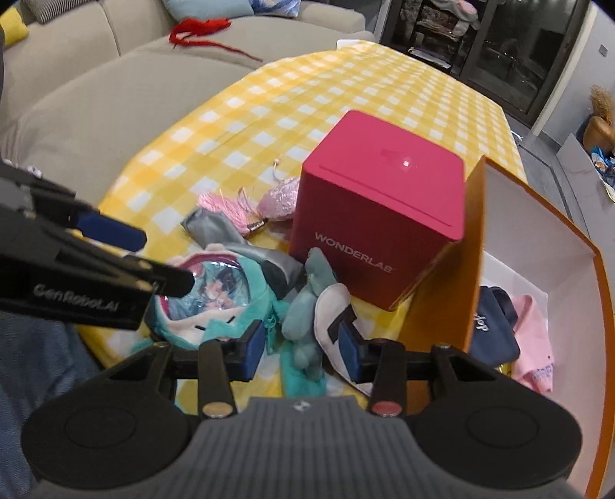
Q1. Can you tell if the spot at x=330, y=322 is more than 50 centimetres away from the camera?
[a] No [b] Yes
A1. a

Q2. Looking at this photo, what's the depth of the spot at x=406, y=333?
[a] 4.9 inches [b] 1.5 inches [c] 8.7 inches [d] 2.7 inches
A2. c

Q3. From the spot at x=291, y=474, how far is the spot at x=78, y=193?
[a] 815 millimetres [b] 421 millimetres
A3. b

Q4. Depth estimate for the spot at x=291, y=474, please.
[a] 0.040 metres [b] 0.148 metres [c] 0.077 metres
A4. a

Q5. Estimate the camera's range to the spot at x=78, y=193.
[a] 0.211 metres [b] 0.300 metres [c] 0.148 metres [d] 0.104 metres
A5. b

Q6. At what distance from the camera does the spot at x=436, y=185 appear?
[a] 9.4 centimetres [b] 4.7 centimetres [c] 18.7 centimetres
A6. c

